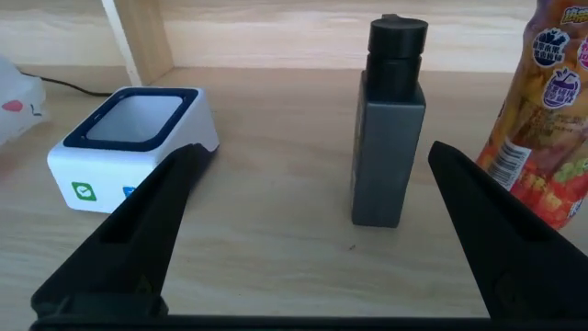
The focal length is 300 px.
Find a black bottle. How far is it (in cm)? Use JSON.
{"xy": [390, 106], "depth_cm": 16.1}
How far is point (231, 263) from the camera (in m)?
0.20
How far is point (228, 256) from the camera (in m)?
0.21
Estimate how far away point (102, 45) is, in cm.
50.5
